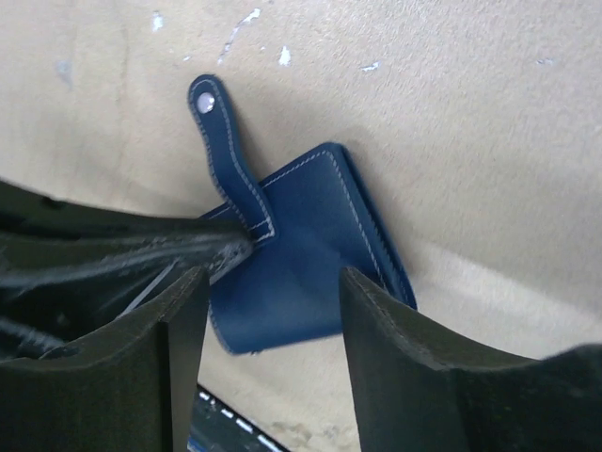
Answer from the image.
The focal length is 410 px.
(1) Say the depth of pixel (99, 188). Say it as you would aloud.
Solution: twenty-six centimetres
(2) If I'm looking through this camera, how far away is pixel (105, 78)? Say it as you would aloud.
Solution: twenty-two centimetres
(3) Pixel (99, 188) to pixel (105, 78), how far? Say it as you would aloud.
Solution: seven centimetres
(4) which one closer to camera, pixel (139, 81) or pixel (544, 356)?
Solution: pixel (544, 356)
